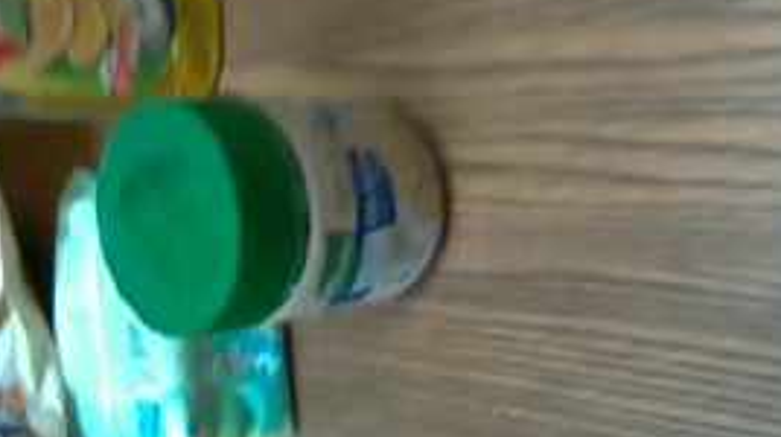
Is the strip of image to the left of the jar wider than the strip to its right?
=> no
Suppose the small oil bottle at (42, 27) and the jar trade spots. Would the small oil bottle at (42, 27) then be the one farther left in the image?
=> no
